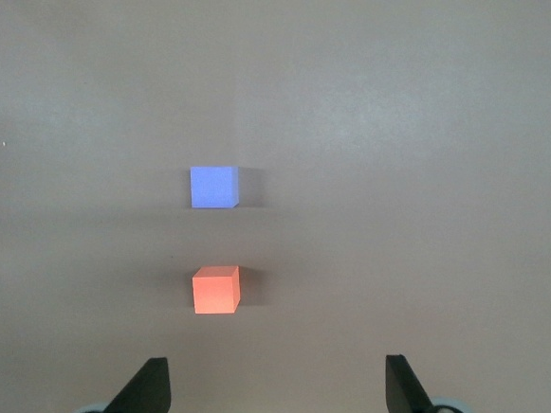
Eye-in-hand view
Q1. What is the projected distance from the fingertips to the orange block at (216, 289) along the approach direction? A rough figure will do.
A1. Looks like 40 cm.

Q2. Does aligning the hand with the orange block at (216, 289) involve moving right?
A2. no

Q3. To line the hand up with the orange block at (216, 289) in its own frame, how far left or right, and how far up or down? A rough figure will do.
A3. Move 12 cm to the left and 8 cm down.

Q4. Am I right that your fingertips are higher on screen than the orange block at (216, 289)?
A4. No.

